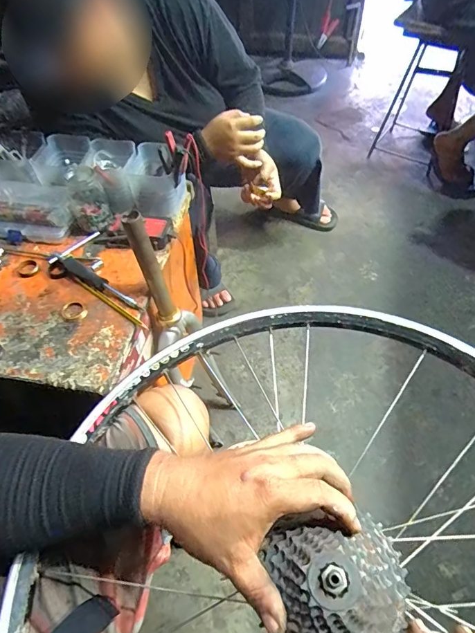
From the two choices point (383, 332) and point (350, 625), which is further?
point (383, 332)

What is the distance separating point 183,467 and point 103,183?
0.56m

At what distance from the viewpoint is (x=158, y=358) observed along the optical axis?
482 mm

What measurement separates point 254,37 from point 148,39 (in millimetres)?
1867

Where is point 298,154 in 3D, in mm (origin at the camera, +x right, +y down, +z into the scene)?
(160, -422, 1082)

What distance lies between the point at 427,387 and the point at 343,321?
70.5 centimetres

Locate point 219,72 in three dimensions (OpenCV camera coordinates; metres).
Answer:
(-0.036, -0.498, 0.848)

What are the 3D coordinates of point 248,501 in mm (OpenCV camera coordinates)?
(9, 144, 319)

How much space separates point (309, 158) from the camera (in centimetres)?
109.5

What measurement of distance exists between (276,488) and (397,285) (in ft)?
3.65

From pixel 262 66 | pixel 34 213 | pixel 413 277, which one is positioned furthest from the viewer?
pixel 262 66

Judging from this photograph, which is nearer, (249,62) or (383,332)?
(383,332)

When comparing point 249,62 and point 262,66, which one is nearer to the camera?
point 249,62

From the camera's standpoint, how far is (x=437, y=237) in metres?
1.46

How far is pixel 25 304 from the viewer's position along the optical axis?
0.66 metres

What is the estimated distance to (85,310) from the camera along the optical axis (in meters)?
0.65

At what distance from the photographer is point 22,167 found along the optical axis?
0.75m

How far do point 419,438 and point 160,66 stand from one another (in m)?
1.01

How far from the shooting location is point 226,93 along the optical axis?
0.90 meters

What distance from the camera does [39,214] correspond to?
72.8 cm

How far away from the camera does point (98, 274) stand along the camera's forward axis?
0.69 meters

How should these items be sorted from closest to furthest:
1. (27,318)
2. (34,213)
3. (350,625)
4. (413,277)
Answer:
(350,625) < (27,318) < (34,213) < (413,277)

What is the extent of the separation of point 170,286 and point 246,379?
1.405ft
